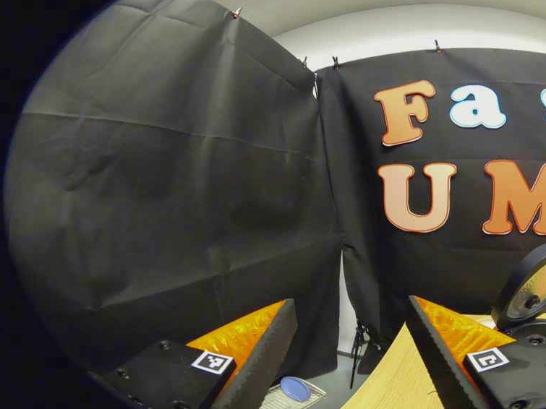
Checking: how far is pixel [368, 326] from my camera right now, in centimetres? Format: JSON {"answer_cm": 105.9}
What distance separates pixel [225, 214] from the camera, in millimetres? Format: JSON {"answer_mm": 605}
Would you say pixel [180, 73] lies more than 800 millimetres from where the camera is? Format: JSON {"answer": false}
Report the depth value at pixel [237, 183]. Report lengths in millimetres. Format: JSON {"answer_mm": 647}
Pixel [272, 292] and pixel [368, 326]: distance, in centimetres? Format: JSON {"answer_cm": 79.4}
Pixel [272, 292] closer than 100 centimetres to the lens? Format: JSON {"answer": true}
